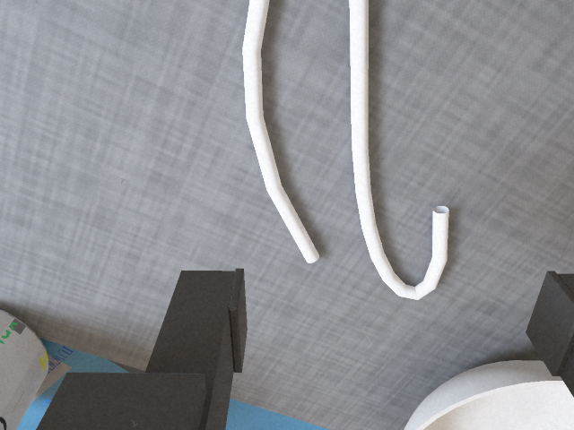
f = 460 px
Operator: If I'm looking through this camera, how far away is the surface at x=43, y=54 (inches)?
Robot: 6.7
Operator: depth from camera for the surface at x=94, y=68
I need it in inches.
Robot: 6.8
Operator: From where this photo was taken, how far away is the surface at x=552, y=386 (inches)?
Robot: 10.3
Operator: At what distance from the camera does the surface at x=326, y=380 appear (inches)?
Robot: 10.5
